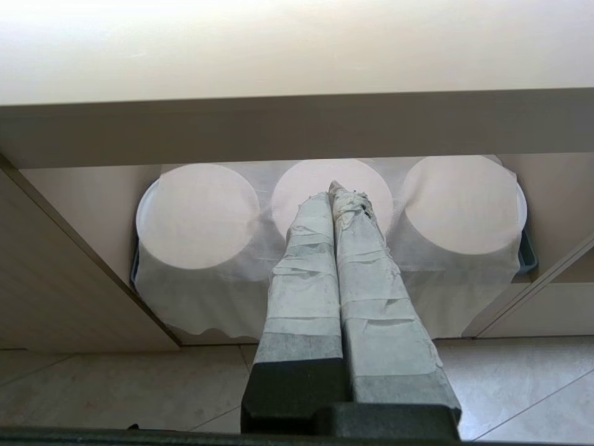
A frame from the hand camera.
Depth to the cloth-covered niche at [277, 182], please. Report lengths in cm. It's about 84.3 centimeters away.
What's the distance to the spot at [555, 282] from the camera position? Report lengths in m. Close to 0.804 meters.
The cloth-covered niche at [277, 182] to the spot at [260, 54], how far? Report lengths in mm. They're about 452 millimeters apart.
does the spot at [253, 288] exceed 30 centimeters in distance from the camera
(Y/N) Y
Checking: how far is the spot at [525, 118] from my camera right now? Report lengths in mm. Approximately 402 millimeters.
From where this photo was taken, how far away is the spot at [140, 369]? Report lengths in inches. About 43.7 inches from the camera.
